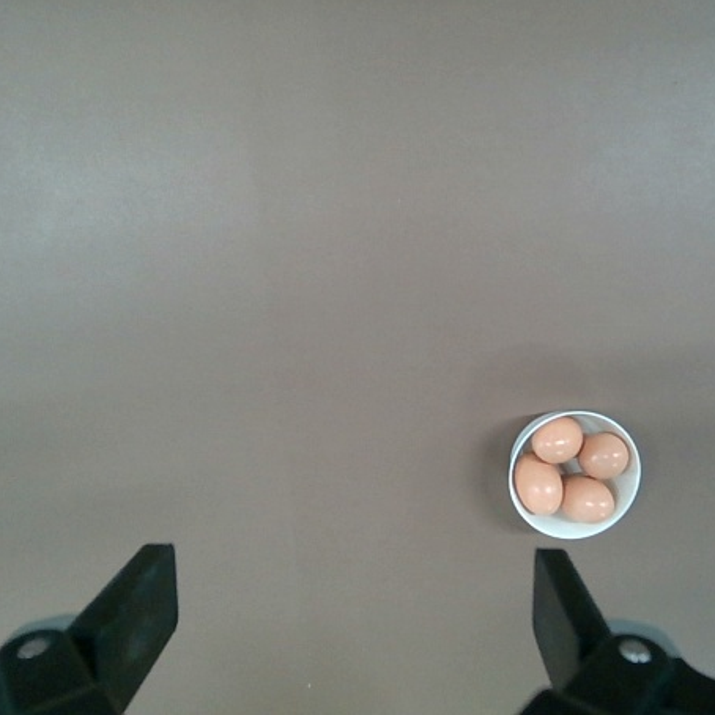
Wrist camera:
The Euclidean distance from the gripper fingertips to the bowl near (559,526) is 42.6cm.
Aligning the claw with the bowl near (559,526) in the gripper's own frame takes 15.7cm right and 15.2cm down.
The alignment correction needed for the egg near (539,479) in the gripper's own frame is 13.5cm right and 10.5cm down.
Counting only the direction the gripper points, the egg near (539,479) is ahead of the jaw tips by 35.7cm.
